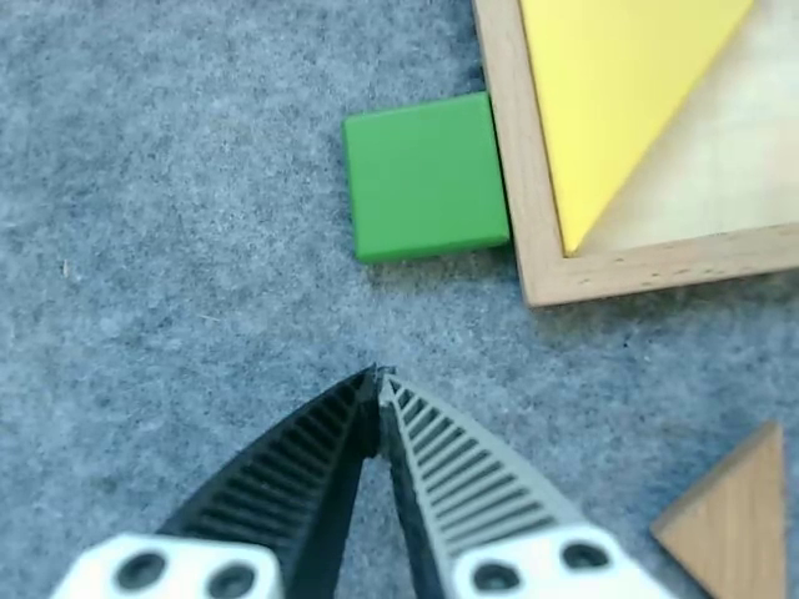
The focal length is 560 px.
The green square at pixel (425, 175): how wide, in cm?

About 3.3 centimeters across.

